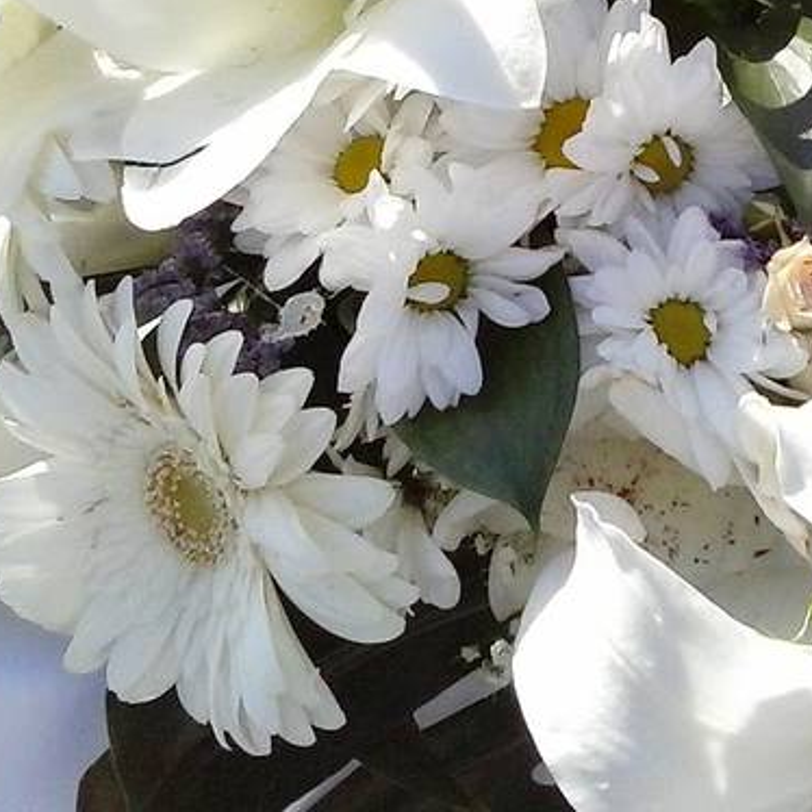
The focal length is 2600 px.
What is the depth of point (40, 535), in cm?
56.0
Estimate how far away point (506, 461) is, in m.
0.53
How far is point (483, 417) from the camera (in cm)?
53.9
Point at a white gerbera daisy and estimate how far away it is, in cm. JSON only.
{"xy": [181, 522], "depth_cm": 56.8}
